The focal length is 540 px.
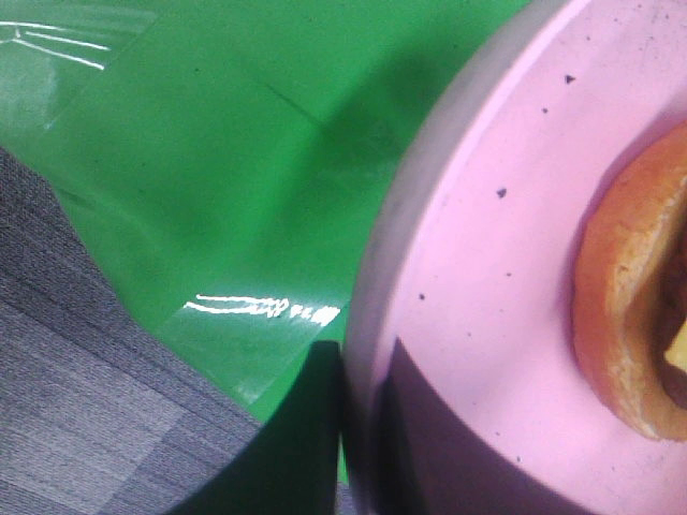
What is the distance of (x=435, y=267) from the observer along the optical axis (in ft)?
0.401

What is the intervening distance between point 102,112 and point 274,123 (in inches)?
2.39

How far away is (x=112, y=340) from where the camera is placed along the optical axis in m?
0.820

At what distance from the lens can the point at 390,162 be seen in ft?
0.787

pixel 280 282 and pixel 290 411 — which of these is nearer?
pixel 290 411

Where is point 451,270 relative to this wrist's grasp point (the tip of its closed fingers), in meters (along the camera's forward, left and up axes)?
(0.005, -0.025, 0.023)

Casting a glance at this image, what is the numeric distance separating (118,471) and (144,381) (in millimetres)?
168

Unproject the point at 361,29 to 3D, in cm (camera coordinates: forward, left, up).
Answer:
(21.4, -0.7, 8.2)

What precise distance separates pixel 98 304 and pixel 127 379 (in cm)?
13.7

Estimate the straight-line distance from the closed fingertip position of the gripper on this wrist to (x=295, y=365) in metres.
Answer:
0.134

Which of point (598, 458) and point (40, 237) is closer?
point (598, 458)

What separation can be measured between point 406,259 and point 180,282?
0.144m

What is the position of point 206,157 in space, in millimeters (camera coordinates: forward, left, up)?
(201, 52, 30)

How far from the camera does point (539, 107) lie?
12.3cm

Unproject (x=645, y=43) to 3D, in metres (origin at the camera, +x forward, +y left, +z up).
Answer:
(0.131, -0.073, 0.047)

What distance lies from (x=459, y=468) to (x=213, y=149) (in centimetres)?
15.9

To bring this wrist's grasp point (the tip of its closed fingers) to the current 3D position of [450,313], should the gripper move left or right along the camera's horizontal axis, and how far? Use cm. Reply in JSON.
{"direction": "right", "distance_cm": 2.5}

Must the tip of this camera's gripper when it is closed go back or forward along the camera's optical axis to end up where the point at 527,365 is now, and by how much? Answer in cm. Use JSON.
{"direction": "forward", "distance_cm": 2.8}

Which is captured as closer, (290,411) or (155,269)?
(290,411)

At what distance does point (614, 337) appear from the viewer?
0.142 meters

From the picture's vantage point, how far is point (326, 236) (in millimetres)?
236

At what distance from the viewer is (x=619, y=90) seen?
0.441 feet

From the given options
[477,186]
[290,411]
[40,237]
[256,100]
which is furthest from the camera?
[40,237]

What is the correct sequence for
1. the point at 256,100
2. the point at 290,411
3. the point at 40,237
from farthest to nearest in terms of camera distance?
the point at 40,237 → the point at 256,100 → the point at 290,411

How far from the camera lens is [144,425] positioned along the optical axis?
2.905 ft

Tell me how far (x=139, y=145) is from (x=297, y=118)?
0.060 m

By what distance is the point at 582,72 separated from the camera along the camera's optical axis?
0.412ft
